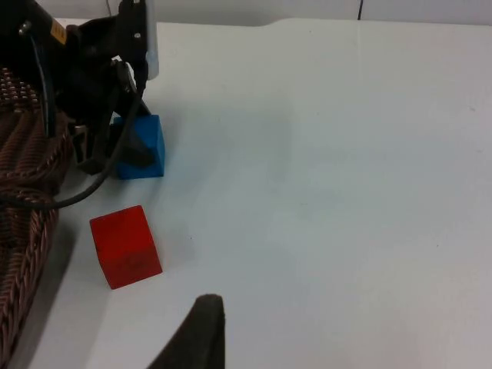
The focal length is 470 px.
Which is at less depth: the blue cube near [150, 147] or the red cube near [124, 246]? The red cube, by the look of it.
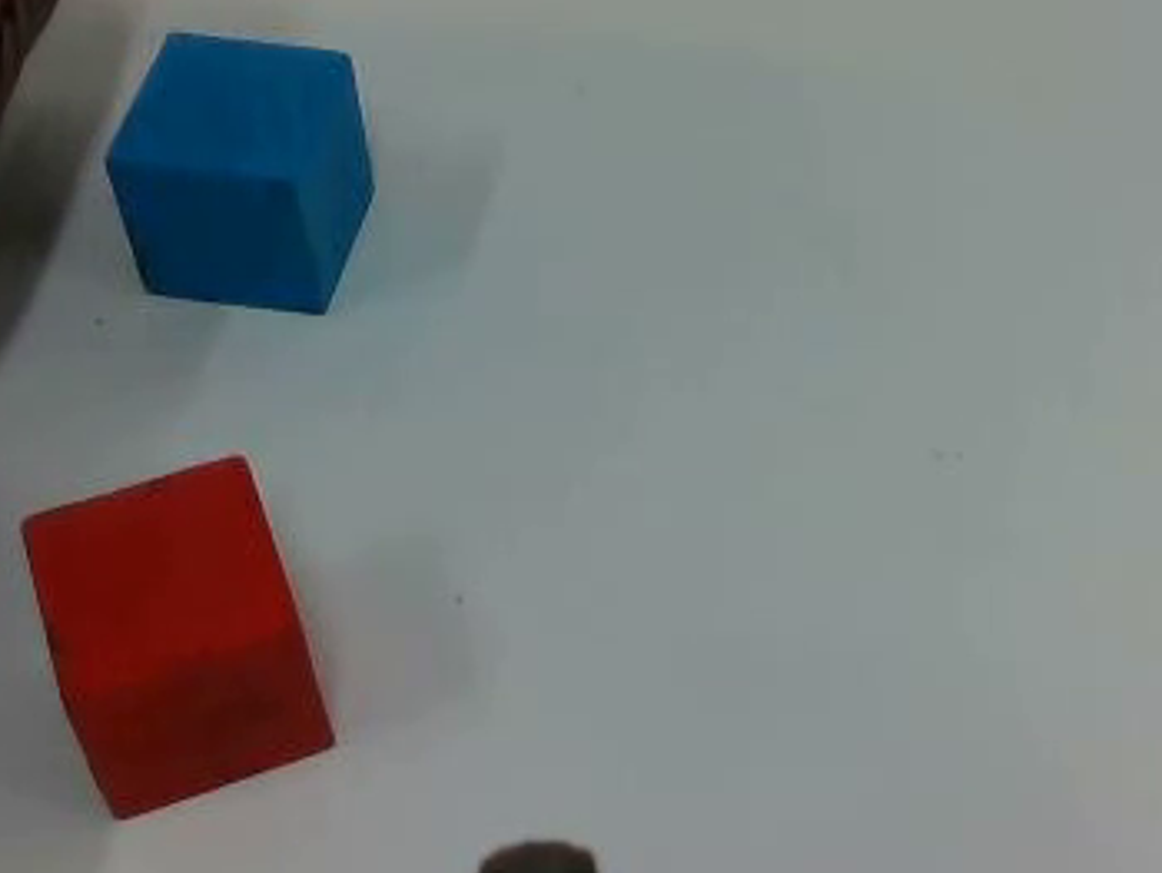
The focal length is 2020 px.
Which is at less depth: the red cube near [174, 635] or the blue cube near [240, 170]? The red cube, by the look of it.
